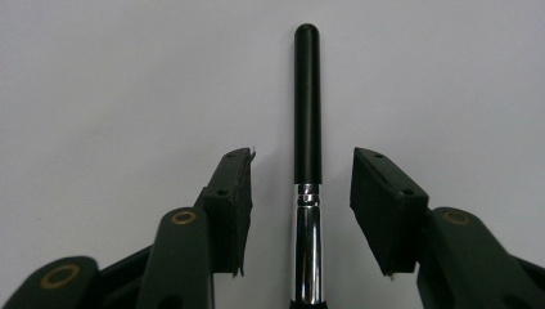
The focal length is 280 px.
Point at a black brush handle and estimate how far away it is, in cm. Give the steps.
Position in the image: (307, 35)
Endpoints: (307, 25), (307, 183)
Span in the image = 183 - 25 = 158 px
True span ~ 6.6 cm
Depth = focal length * true span / span in the image = 280 * 6.6 / 158 = 11.7 cm
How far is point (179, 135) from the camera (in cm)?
13.0
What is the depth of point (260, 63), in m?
0.135
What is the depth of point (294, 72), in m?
0.127
